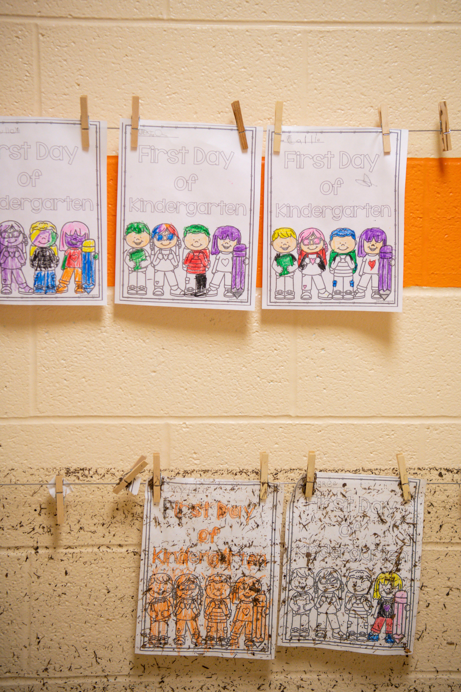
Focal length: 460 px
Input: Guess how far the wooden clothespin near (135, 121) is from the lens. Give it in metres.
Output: approximately 0.68 metres
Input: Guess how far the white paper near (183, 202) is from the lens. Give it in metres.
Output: approximately 0.70 metres
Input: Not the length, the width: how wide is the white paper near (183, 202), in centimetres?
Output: approximately 22 centimetres
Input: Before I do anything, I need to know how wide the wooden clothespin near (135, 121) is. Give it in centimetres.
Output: approximately 1 centimetre
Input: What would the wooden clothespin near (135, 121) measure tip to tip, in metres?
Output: approximately 0.08 metres
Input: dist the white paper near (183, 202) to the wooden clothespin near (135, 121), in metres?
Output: approximately 0.14 metres
